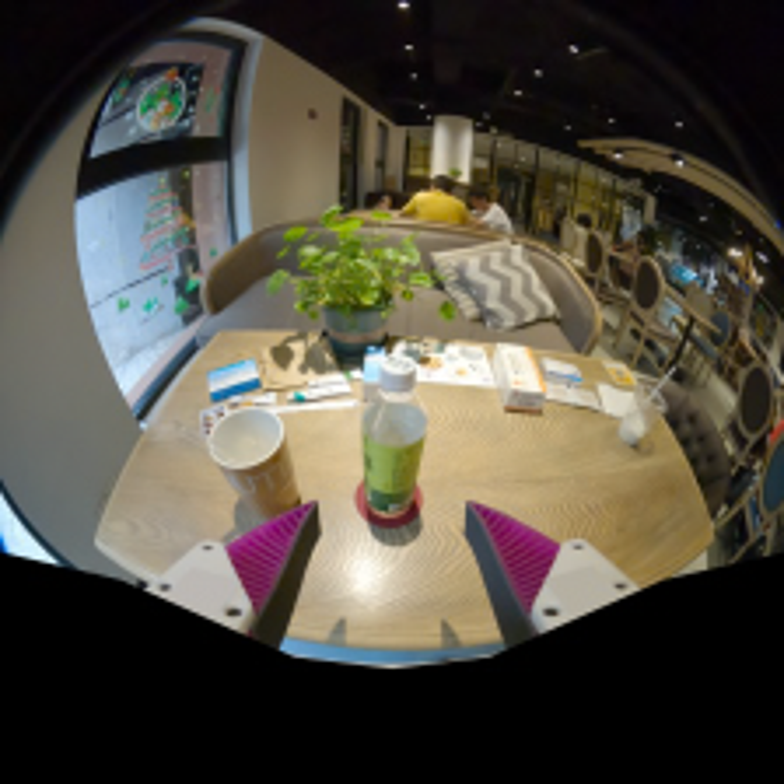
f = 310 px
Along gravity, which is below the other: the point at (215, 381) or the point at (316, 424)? The point at (316, 424).
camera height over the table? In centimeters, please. Around 36.6 cm.
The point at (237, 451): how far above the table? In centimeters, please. Around 8.5 cm.
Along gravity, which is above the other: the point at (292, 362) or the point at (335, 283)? The point at (335, 283).
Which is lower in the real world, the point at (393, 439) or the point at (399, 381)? The point at (393, 439).
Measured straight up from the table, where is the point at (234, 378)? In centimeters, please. Around 2.5 cm.
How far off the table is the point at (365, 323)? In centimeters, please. Around 8.7 cm.
